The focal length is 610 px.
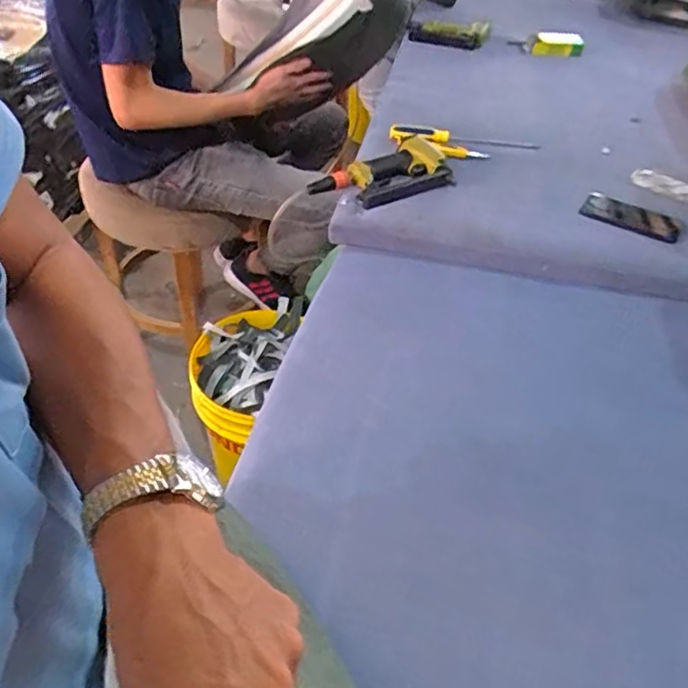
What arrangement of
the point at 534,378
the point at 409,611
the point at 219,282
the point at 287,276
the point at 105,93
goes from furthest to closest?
the point at 219,282, the point at 287,276, the point at 105,93, the point at 534,378, the point at 409,611

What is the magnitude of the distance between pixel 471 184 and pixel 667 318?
390 millimetres

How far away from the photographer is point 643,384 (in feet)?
2.650

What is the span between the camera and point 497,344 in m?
0.884

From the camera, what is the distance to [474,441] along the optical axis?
73.3cm

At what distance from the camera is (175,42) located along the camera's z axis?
1.227 metres

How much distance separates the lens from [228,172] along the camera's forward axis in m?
1.303

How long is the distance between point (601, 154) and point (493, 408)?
0.674 metres

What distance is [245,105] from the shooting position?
4.054 ft

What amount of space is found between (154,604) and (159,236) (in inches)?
50.08

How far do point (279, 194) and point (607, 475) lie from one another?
881mm

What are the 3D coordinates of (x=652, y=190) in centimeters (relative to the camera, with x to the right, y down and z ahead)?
(55.4, -27.6, 109.0)

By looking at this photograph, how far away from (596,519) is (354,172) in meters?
0.682

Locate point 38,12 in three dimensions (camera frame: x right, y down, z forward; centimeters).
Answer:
(-102.4, -111.0, 202.4)

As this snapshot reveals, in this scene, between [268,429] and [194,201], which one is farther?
[194,201]

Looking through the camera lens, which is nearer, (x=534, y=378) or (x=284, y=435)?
(x=284, y=435)

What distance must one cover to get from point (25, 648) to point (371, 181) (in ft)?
2.924

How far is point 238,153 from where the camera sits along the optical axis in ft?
4.376

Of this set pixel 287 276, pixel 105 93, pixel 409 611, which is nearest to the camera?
pixel 409 611

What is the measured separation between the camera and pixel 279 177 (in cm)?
130.6

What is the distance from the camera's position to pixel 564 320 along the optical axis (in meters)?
0.899

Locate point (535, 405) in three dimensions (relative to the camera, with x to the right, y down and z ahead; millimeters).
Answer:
(252, 81, 799)

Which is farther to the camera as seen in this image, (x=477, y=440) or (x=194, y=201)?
(x=194, y=201)
